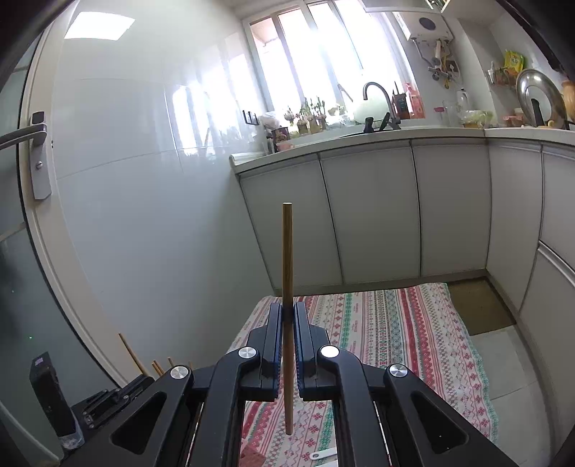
Of pixel 424,325 and pixel 143,195, the one in front from the camera's view is pixel 424,325.
Of the two, pixel 166,232 and pixel 395,226, the farther is pixel 395,226.
Measured from the camera, pixel 346,77 is 118.4 cm away.
Of pixel 264,407 and pixel 406,300, nearest the camera position is pixel 264,407.
The Euclidean distance from pixel 424,325 to pixel 395,226 measures 57.4 cm.
Pixel 346,77 lies at a distance from pixel 264,407 of about 183.2 cm.
Pixel 166,232 lies at a distance from pixel 406,300 of about 74.3 cm.
